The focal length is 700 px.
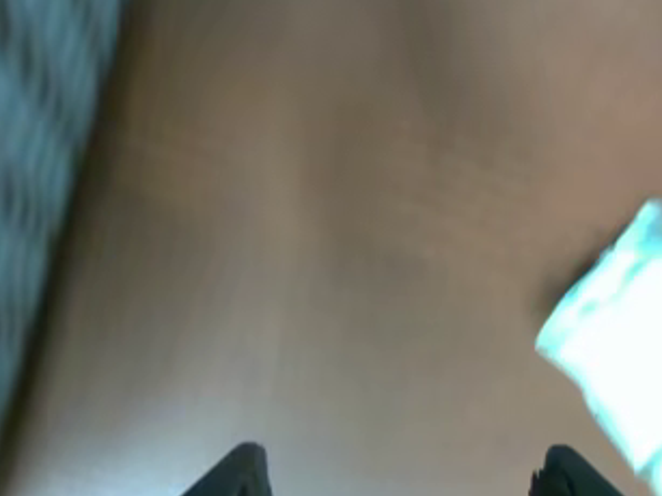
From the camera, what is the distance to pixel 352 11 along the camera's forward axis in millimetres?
339

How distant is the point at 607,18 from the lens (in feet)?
1.14

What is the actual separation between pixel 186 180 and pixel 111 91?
5.3cm

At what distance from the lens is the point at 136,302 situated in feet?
1.04

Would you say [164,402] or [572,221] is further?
[572,221]

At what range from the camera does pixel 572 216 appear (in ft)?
1.10

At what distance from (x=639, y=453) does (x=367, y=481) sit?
0.13 metres

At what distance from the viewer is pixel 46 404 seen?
309 millimetres

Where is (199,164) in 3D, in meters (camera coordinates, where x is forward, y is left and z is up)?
(0.326, 0.059, 0.038)

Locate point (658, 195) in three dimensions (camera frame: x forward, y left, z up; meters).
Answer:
(0.339, -0.166, 0.027)

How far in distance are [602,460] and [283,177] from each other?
0.20 m

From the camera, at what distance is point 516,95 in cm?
34.0

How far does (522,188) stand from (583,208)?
0.03 m

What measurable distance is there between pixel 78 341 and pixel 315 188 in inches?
4.83

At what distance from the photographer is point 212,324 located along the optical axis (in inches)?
12.50

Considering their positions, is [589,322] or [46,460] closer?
[46,460]

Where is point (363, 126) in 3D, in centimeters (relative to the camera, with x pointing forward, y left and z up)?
(33.3, -1.6, 5.8)

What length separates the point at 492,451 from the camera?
1.045ft

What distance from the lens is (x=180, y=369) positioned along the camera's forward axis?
12.38 inches

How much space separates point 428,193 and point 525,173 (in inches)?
1.96
